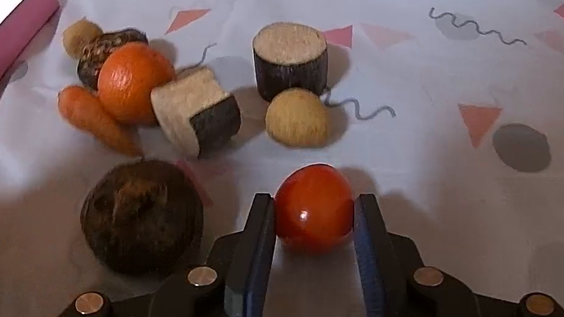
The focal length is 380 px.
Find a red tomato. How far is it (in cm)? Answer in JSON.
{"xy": [313, 200], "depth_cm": 11.3}
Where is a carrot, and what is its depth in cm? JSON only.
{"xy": [78, 104], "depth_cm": 15.5}
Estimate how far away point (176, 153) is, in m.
0.157
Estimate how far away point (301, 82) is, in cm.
17.0
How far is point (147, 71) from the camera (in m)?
0.153
